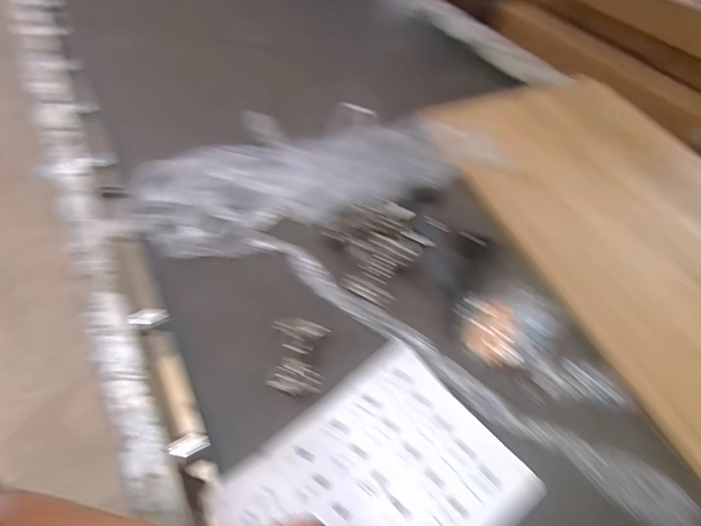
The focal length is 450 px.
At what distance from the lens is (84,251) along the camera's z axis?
71.7 centimetres

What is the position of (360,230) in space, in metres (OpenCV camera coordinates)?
(0.015, -0.050, 0.686)

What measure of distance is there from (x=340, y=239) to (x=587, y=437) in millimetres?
403

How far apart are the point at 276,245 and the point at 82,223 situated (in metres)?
0.351

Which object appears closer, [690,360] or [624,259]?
[690,360]

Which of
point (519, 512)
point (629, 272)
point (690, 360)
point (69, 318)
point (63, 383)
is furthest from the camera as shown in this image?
point (69, 318)

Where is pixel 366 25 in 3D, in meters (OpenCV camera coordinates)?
(0.055, -0.835, 1.568)

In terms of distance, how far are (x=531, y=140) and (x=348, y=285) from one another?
47.9 centimetres

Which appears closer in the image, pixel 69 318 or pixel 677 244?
pixel 677 244

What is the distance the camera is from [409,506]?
477 mm

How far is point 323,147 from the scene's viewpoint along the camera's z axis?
2.542 ft

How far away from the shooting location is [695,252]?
765mm

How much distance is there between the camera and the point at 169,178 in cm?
77.2

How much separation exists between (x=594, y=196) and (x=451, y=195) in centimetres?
31.0

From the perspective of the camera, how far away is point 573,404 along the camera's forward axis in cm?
53.8

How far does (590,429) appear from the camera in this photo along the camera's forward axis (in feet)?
1.704

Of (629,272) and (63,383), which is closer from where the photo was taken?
(629,272)

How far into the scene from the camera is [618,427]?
519 mm

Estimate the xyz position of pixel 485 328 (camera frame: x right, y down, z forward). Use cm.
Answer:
(17.5, 8.5, 58.1)

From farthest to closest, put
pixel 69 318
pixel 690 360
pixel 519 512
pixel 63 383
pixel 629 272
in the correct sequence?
pixel 69 318, pixel 63 383, pixel 629 272, pixel 690 360, pixel 519 512

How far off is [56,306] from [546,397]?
1972 mm

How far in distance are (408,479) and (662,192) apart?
69.0 centimetres

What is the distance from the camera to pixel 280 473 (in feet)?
1.608
